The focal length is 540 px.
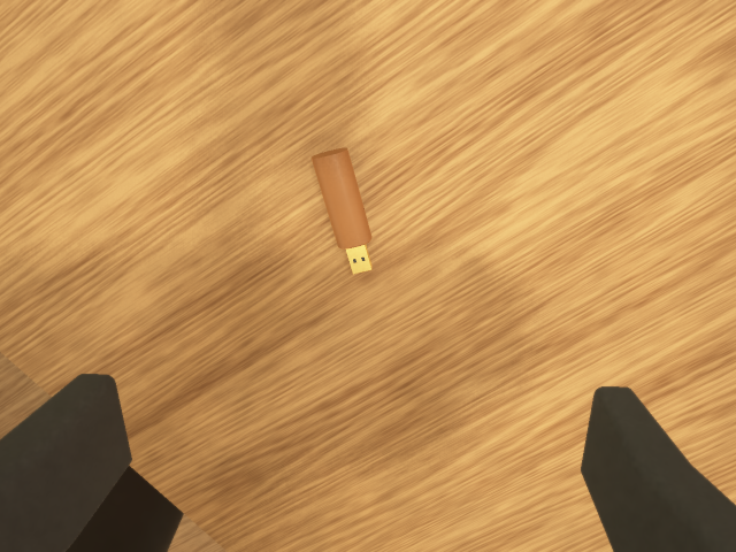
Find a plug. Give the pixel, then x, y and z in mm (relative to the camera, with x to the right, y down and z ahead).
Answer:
[344, 206], at (-9, -27, 213)

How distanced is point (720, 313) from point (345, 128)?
0.188 metres

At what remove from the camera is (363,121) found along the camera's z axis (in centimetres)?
21.1

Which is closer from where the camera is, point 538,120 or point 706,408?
point 538,120

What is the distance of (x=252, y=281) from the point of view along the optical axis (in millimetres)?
240

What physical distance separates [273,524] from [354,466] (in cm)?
6.0

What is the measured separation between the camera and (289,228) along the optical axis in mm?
230

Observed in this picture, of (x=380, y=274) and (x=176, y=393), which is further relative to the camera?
(x=176, y=393)

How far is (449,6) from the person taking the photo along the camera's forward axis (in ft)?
0.636

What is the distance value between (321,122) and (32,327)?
0.523 ft

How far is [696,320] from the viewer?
0.786 feet

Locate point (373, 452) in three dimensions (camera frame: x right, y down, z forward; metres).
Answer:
(0.003, 0.090, 0.276)

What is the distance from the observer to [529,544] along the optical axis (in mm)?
299

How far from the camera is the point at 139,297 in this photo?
0.806 ft

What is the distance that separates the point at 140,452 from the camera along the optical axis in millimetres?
280

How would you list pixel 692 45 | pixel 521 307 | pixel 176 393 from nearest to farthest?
pixel 692 45, pixel 521 307, pixel 176 393

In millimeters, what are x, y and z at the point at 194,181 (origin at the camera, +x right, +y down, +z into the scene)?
(-69, -38, 224)

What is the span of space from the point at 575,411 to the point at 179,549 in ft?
5.312
